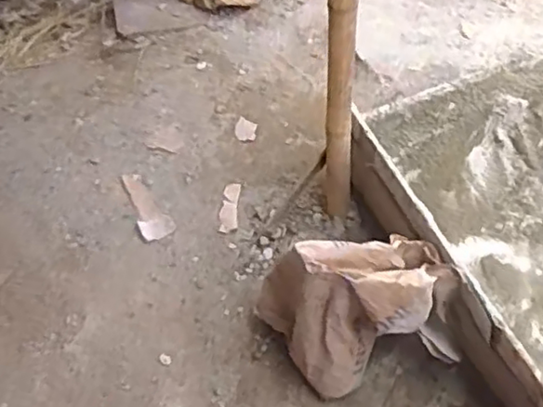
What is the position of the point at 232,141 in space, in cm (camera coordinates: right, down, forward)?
(-12.4, -20.6, 214.4)

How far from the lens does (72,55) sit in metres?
2.526

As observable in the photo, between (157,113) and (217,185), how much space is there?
38.4 cm

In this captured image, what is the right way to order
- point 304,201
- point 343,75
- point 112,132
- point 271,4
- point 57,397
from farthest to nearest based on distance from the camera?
point 271,4
point 112,132
point 304,201
point 57,397
point 343,75

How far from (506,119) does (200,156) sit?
0.976 meters

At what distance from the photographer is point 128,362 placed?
1737mm

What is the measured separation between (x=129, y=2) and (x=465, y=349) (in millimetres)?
2015

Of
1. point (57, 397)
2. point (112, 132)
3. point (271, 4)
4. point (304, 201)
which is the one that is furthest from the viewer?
point (271, 4)

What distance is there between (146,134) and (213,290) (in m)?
0.652

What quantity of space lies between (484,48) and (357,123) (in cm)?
80.7

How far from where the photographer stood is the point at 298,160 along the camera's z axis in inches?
80.73

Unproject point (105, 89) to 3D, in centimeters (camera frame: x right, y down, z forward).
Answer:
(-59.1, -41.3, 237.6)

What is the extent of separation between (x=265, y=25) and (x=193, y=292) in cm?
112.9

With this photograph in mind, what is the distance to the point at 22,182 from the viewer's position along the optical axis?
2.106m

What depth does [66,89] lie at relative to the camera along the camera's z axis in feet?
7.827

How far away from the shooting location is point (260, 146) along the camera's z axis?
6.957 ft

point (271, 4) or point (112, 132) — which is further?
point (271, 4)

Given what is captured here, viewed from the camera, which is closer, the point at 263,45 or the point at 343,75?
the point at 343,75

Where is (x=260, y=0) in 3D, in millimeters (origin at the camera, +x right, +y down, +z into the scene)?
(-40, -808, 2535)

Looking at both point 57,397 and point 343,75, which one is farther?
point 57,397

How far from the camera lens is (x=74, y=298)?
186.7 centimetres

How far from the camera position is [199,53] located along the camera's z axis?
2.425m

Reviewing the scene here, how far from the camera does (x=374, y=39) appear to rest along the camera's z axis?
2.224 meters
